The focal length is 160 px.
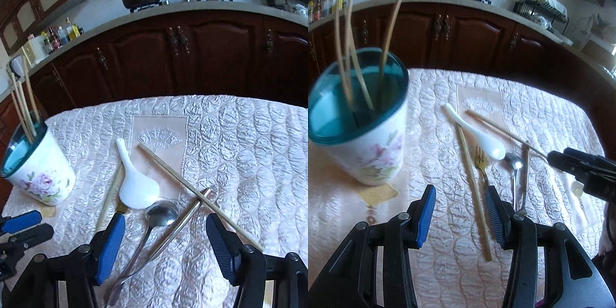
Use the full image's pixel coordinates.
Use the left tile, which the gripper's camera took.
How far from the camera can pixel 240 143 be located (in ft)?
0.736

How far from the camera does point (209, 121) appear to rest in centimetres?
24.6

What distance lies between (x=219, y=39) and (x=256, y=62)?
20.4 centimetres

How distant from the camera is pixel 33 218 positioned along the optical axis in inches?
6.34

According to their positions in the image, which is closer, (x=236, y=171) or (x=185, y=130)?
(x=236, y=171)

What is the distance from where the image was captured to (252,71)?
62.4 centimetres

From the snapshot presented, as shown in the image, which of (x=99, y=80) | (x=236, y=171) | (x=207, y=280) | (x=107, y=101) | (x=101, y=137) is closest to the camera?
(x=207, y=280)

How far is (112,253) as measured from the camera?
0.080 m

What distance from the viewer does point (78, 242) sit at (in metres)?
0.197

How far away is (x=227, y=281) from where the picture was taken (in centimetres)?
12.0

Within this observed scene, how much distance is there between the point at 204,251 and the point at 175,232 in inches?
1.68

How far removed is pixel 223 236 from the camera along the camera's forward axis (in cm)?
8.2

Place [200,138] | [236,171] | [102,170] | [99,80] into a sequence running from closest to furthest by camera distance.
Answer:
1. [236,171]
2. [200,138]
3. [102,170]
4. [99,80]

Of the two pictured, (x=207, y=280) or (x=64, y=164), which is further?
(x=64, y=164)

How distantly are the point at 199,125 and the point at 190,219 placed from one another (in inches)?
5.71

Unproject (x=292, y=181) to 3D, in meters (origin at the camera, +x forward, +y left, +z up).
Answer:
(0.169, -0.194, -0.031)

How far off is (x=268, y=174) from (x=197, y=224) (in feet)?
0.408

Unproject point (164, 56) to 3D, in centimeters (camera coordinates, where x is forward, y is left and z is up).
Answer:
(71.8, -4.6, 48.9)

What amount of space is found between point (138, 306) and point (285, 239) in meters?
0.189

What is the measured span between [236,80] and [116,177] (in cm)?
76.2

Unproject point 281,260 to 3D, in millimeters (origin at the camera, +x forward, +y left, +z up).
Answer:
(53, -68, -54)

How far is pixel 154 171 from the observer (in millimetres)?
248

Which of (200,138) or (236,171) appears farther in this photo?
(200,138)
